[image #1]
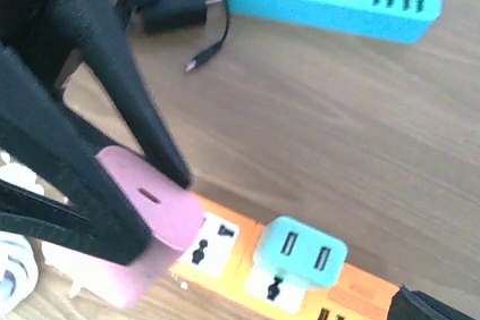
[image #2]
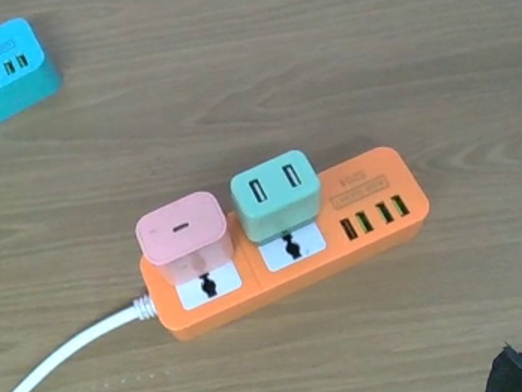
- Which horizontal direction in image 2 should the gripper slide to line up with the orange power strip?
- Right
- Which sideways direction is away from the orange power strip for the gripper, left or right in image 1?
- Left
